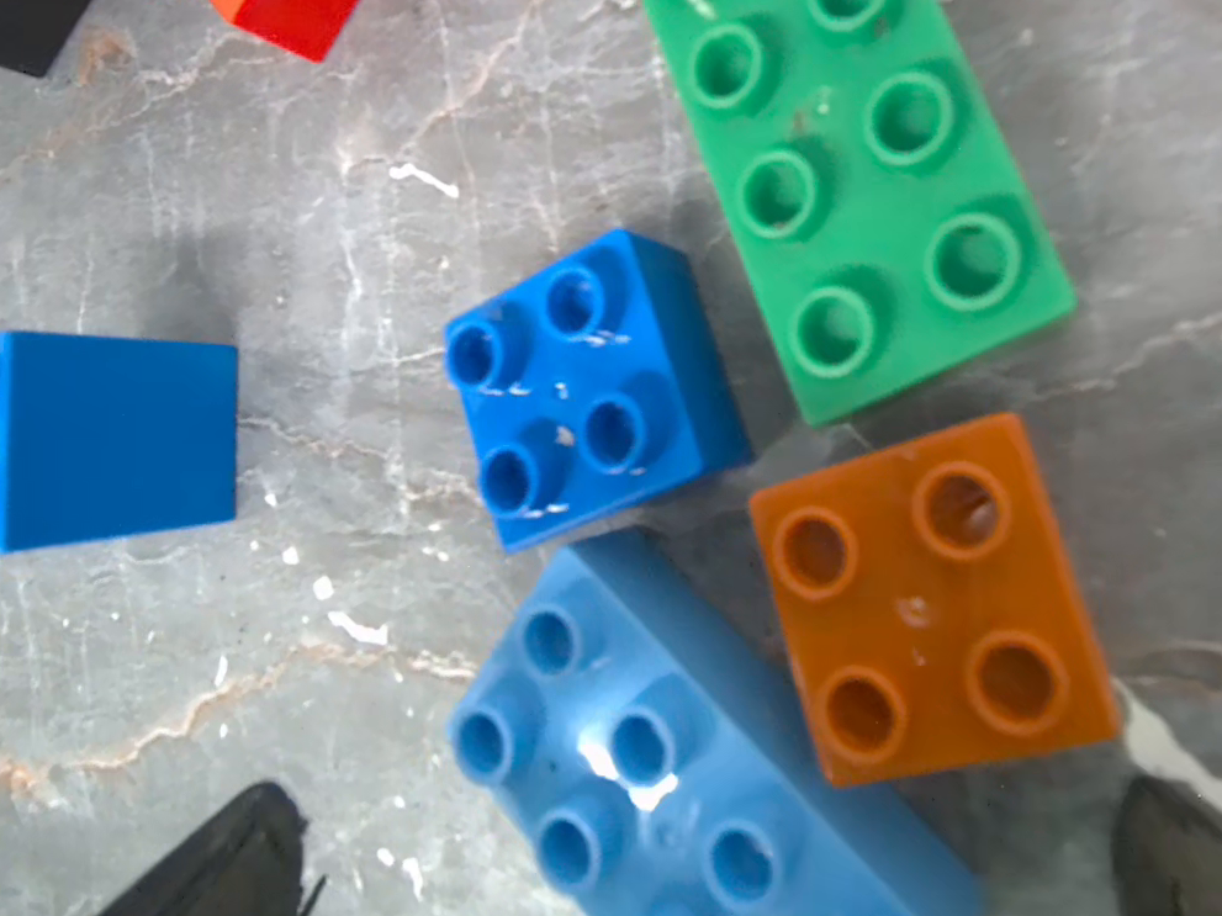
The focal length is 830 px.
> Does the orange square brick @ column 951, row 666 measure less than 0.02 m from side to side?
No
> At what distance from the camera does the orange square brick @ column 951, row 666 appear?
About 0.087 m
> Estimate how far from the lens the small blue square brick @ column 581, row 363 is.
About 0.110 m
